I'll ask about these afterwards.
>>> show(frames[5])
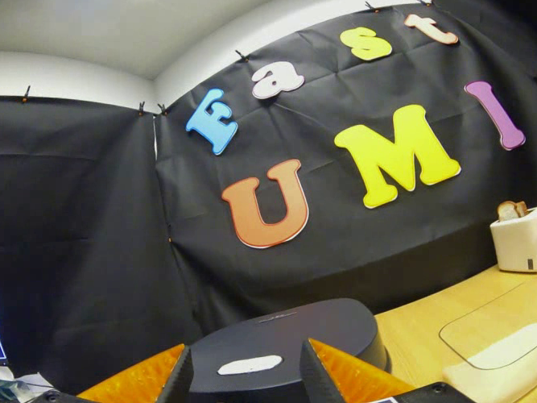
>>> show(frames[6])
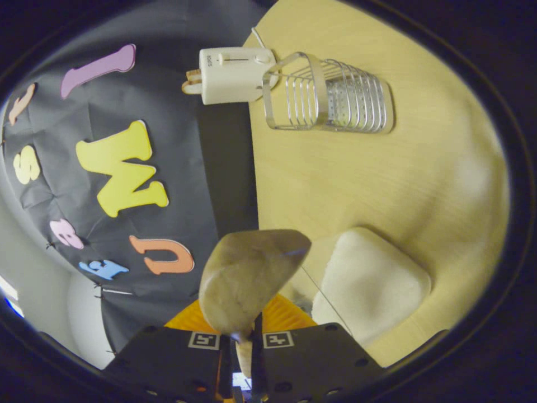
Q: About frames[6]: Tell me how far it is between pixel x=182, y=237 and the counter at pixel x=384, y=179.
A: 77.2 cm
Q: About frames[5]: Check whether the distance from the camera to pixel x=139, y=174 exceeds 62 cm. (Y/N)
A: Y
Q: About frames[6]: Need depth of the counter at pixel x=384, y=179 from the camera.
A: 20.5 cm
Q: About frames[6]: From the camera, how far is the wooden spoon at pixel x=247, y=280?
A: 6.7 cm
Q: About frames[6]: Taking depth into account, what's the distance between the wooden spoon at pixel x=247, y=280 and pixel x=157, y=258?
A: 91.9 cm
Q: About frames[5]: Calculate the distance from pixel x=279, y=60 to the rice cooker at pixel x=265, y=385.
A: 115.8 cm
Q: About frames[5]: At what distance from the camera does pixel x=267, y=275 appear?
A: 75.8 cm
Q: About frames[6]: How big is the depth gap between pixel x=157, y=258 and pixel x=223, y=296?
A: 68.9 cm
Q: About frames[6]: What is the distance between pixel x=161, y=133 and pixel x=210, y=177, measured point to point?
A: 24.3 cm
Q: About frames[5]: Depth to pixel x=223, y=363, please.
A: 16.5 cm
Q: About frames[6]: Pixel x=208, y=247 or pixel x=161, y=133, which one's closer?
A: pixel x=161, y=133
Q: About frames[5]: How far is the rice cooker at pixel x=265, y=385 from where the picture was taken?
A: 11.6 cm
